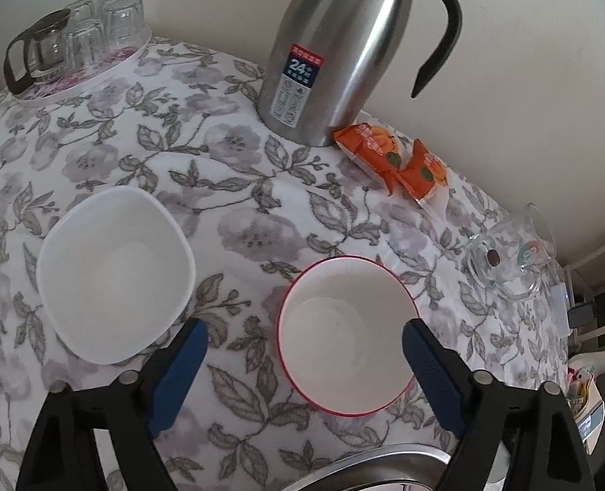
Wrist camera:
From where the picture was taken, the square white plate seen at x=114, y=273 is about 0.19 m away.
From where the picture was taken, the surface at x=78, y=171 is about 0.21 m away.
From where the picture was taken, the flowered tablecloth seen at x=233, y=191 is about 0.26 m away.
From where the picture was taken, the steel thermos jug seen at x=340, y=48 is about 0.21 m away.
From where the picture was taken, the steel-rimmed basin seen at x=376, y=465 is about 0.14 m away.
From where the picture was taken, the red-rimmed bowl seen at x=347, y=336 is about 0.23 m away.
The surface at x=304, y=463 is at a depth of 0.18 m.
